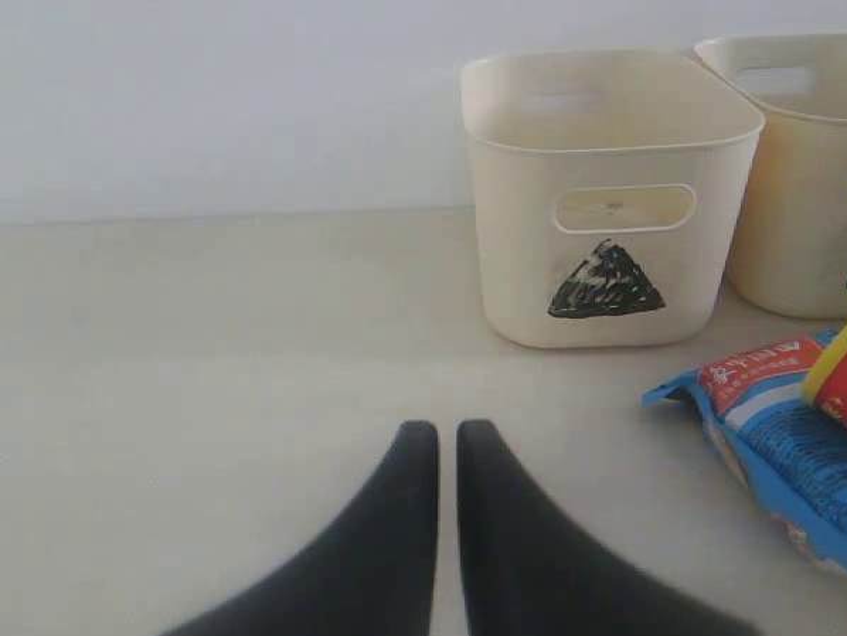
the triangle bin at (609, 184) from gripper fingertips	294 mm.
the blue packet lateral side vs the fingertips	Right.
the square bin at (823, 170) left-right relation to gripper	Right.
fingers to the blue packet forward along the gripper's axis	166 mm.
jaw tips to the square bin at (823, 170) forward along the gripper's axis	315 mm.
EE-frame vertical error the square bin at (823, 170)	Up by 2 mm.
